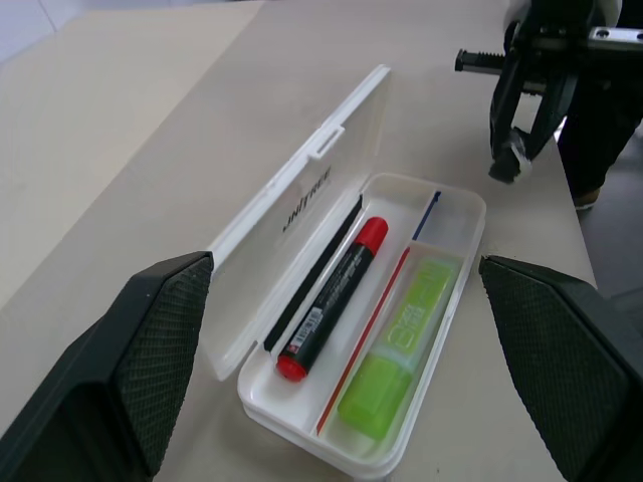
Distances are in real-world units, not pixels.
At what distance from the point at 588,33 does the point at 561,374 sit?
9.62 inches

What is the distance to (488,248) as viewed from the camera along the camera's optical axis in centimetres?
25.7

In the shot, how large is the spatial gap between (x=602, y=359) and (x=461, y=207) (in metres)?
0.234

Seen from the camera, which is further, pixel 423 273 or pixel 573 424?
pixel 423 273

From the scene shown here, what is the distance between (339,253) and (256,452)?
126 millimetres

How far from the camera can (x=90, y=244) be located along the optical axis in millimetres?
307

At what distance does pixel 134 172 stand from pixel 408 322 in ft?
0.950

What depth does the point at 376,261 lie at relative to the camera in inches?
10.22

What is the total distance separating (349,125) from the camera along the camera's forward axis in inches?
8.23

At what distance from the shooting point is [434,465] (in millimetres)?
172

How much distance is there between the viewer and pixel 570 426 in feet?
0.222

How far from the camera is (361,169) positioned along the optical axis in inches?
11.41

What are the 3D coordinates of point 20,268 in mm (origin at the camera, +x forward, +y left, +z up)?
(296, 227, -20)

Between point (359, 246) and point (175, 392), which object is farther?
point (359, 246)

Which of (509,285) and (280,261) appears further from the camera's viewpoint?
(280,261)

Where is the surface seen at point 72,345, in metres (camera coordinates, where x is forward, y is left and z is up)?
(0.062, 0.040, -0.016)

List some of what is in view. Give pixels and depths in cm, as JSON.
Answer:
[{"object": "red marker", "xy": [337, 302], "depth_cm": 22.9}, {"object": "green marker", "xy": [397, 351], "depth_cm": 20.8}]

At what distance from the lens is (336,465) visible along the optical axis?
0.574 feet
